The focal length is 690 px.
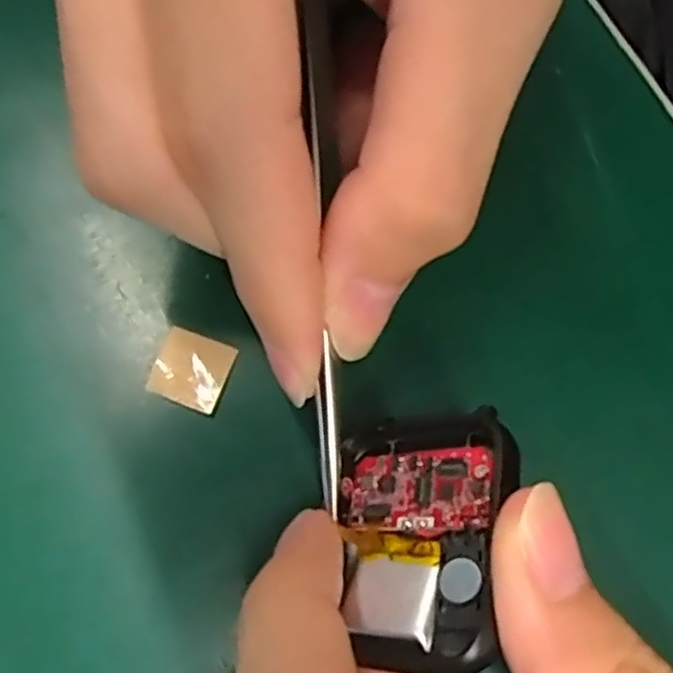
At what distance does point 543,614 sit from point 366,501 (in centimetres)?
4.2

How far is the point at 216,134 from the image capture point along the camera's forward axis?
0.324ft

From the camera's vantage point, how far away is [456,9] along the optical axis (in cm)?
10.6

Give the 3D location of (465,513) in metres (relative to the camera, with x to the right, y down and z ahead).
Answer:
(0.022, 0.030, 0.116)

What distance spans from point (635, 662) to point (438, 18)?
0.319ft

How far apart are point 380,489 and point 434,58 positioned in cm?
7.4

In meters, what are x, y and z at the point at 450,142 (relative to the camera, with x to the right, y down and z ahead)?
(0.017, -0.030, 0.109)

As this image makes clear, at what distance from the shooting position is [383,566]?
0.119 metres

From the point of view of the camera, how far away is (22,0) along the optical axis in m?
0.201

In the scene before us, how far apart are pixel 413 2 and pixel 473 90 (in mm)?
17

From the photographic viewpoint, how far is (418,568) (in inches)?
4.52

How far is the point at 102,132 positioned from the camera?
10.6 cm

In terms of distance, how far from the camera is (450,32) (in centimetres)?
10.7

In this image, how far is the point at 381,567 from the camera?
119mm

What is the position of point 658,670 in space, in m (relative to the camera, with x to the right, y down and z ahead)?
(0.044, 0.046, 0.095)

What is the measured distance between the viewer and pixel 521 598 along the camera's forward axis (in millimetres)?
97
